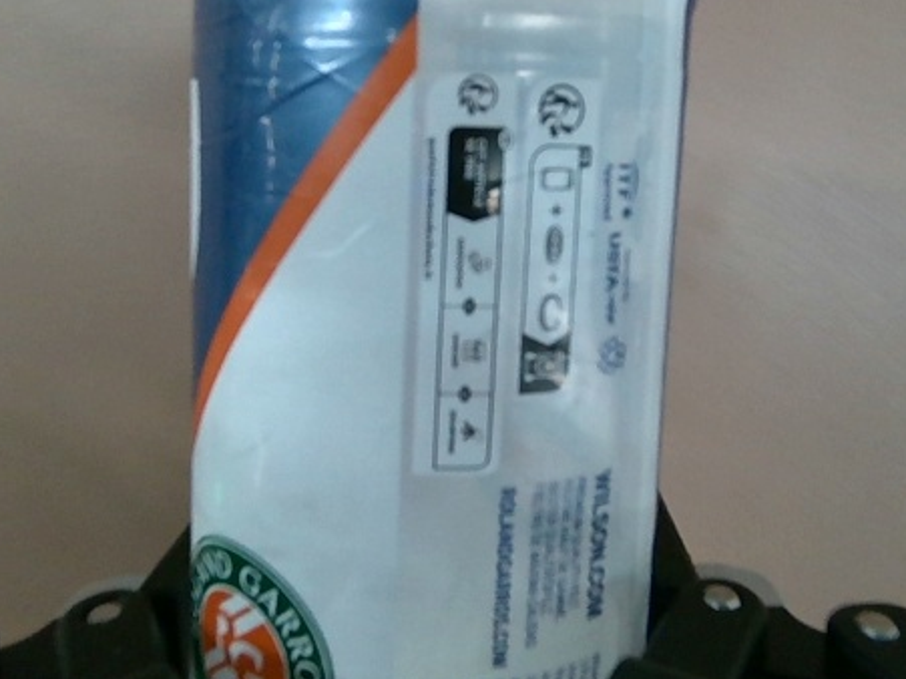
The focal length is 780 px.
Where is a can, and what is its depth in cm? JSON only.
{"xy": [438, 81], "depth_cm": 8.9}
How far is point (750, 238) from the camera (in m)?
0.27
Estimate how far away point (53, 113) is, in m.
0.30
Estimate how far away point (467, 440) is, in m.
0.09
